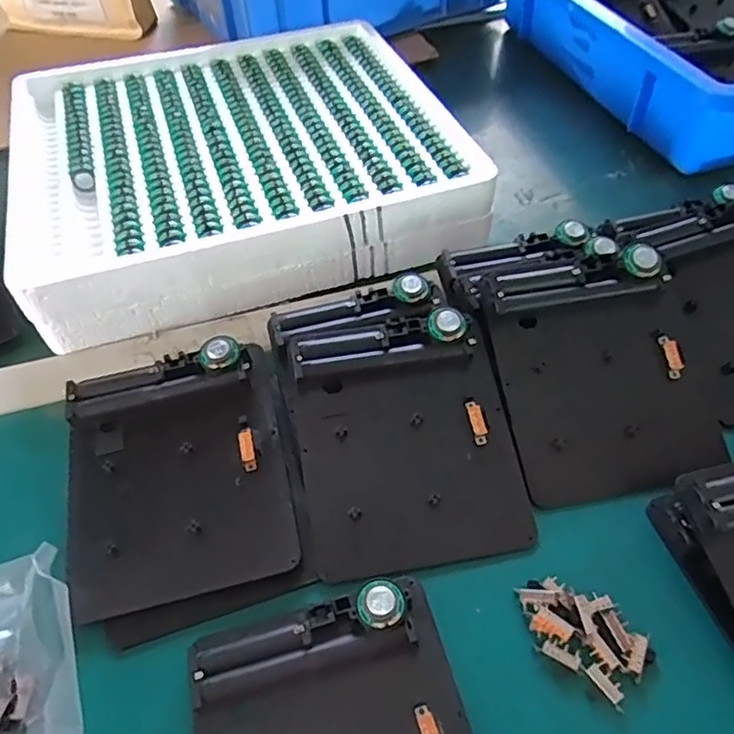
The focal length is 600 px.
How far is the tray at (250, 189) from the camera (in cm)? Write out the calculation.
Edges: (3, 272), (489, 158)
Physical size ≈ 40.0 cm
Size in the image = √((489 − 3)² + (272 − 158)²) = 499 px
Distance = focal length × physical size ÷ size in the image = 600 × 40.0 ÷ 499 = 48.1 cm
